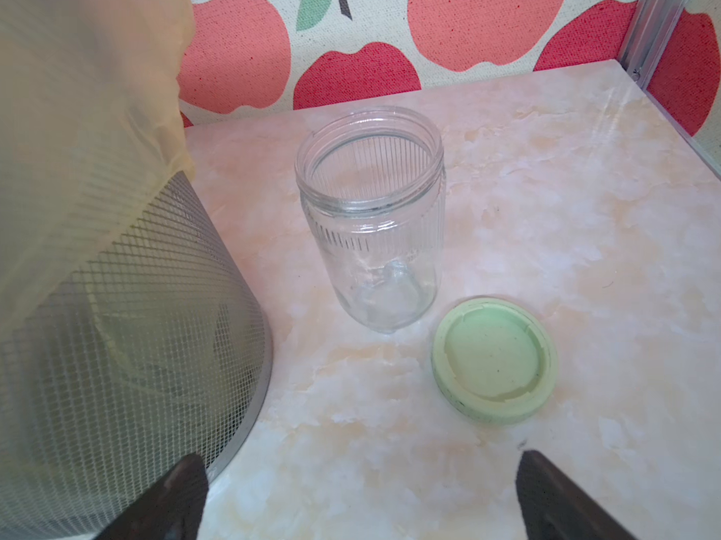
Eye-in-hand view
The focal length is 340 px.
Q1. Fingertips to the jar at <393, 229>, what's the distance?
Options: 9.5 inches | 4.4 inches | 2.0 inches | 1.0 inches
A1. 4.4 inches

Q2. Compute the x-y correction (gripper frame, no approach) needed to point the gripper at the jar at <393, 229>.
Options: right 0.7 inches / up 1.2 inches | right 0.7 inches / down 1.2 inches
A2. right 0.7 inches / up 1.2 inches

